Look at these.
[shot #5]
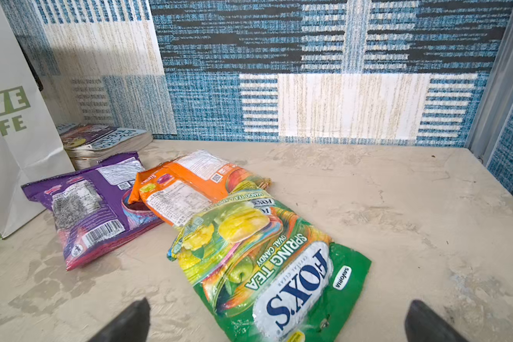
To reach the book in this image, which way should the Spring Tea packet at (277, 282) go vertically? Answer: up
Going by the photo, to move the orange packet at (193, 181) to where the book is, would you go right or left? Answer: left
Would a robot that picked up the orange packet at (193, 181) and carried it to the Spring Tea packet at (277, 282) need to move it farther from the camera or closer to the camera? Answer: closer
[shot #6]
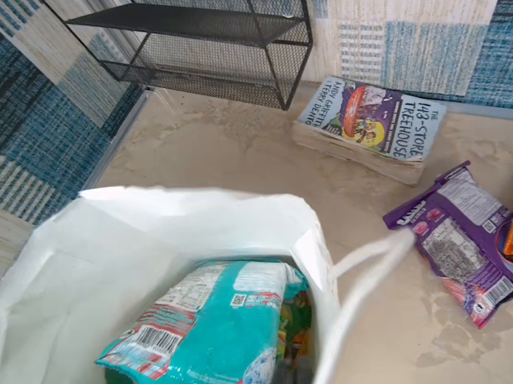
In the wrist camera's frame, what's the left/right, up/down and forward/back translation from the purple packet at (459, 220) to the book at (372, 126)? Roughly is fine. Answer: left by 8 centimetres / up by 13 centimetres / forward by 9 centimetres
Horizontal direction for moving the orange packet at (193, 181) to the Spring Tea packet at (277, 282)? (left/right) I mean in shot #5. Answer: right
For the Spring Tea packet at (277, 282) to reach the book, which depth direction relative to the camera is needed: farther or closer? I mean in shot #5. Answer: farther
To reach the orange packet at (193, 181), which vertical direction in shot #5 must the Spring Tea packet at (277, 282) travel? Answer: up
